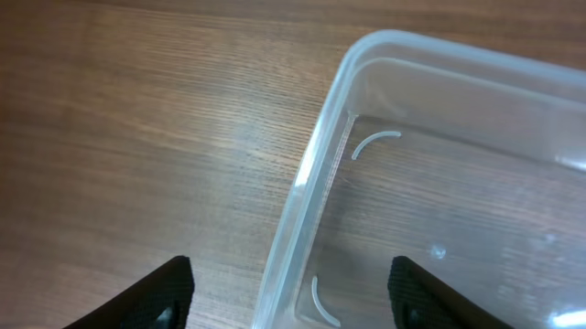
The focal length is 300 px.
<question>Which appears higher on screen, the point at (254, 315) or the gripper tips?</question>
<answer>In the image, the gripper tips appear higher than the point at (254, 315).</answer>
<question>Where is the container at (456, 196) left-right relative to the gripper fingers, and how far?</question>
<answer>Laterally, the container lies away from the gripper tips by 116 mm to the right.</answer>
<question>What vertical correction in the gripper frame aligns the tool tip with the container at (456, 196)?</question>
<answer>In the gripper's own frame, the vertical correction needed to align with the container at (456, 196) is 40 mm down.</answer>
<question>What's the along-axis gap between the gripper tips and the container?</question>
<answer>Along the tool axis, the container sits beyond the tool tip by 108 mm.</answer>
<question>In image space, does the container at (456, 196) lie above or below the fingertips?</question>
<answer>The container at (456, 196) appears above the fingertips in the picture.</answer>
